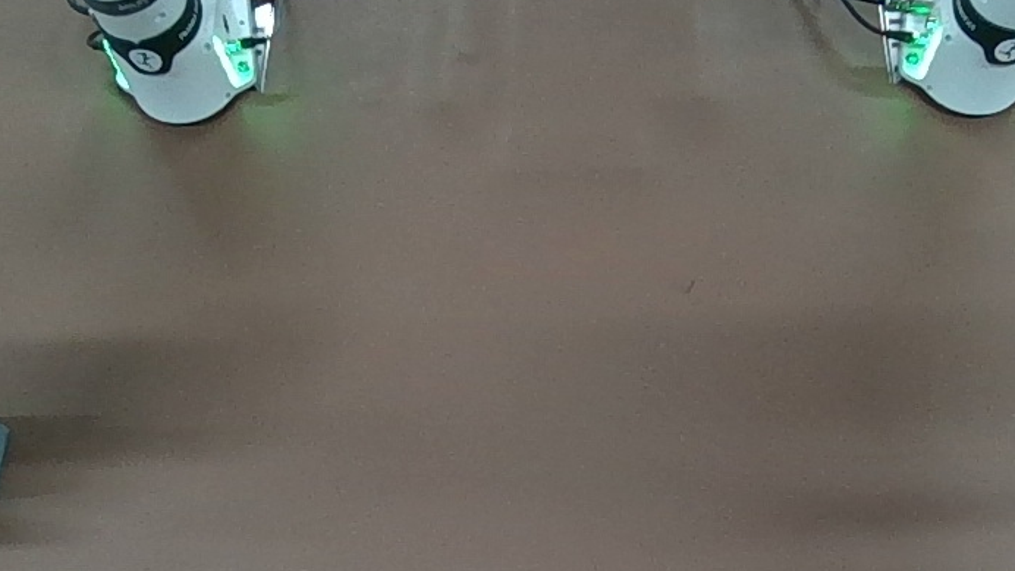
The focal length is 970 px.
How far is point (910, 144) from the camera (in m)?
1.265
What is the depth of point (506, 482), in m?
1.118
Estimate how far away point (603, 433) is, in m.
1.130
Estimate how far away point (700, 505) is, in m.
1.096
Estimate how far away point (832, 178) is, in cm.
124.9
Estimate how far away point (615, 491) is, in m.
1.106
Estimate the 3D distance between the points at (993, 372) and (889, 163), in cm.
31.1
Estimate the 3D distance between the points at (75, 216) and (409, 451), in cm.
55.1
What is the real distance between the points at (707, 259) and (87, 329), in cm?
77.2
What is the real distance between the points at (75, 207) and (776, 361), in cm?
91.8
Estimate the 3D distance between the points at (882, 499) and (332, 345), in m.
0.673
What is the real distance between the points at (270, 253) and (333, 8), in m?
0.397
